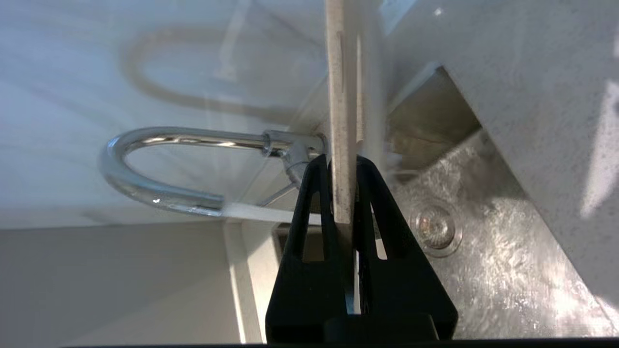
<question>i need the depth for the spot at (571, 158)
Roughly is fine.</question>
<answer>Estimated at 0.28 meters.</answer>
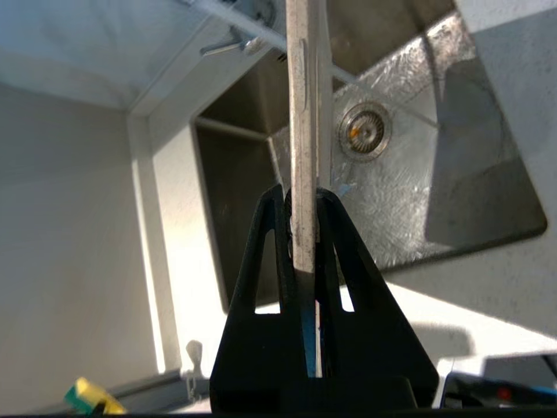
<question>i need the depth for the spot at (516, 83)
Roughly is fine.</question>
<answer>Estimated at 0.39 meters.</answer>
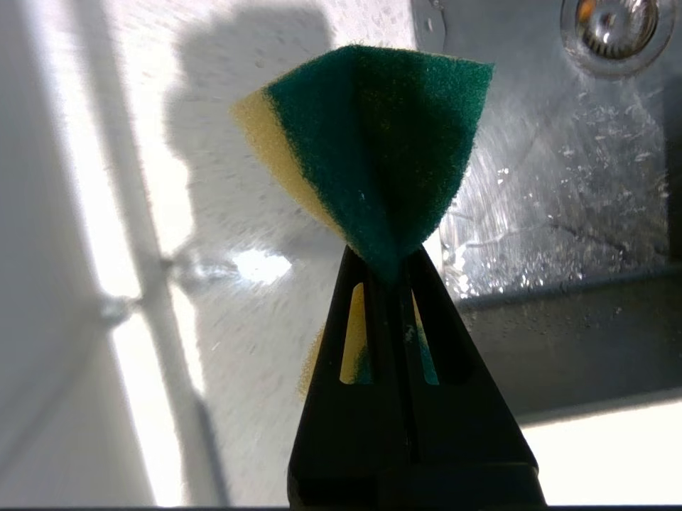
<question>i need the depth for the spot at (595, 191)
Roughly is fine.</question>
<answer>Estimated at 0.51 meters.</answer>
